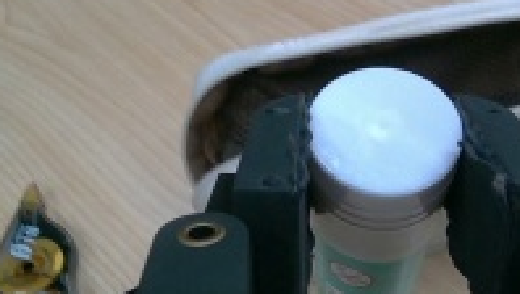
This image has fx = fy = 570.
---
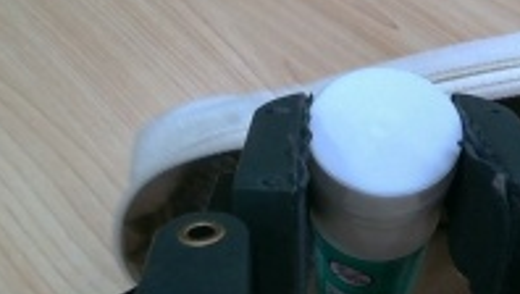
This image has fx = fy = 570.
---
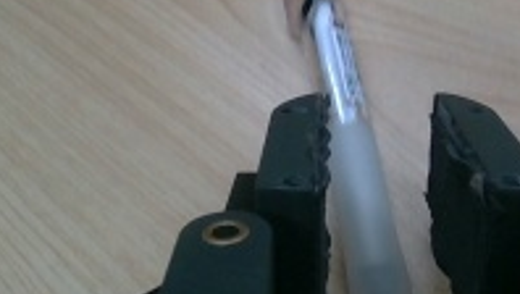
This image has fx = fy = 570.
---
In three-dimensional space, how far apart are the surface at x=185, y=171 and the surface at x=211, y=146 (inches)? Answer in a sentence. Measured point to point, the surface at x=185, y=171 and the surface at x=211, y=146 are 0.3 inches apart.
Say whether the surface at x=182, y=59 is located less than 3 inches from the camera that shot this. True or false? False.
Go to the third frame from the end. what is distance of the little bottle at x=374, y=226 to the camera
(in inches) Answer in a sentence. In camera coordinates, the little bottle at x=374, y=226 has a depth of 3.7 inches.
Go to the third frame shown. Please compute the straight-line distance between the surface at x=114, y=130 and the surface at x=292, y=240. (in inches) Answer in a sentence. Taking depth into account, the surface at x=114, y=130 and the surface at x=292, y=240 are 3.4 inches apart.
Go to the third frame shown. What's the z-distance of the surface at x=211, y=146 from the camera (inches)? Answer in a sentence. The picture puts the surface at x=211, y=146 at a depth of 5.4 inches.
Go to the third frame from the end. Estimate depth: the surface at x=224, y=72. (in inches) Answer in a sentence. The estimated depth of the surface at x=224, y=72 from the camera is 8.9 inches.
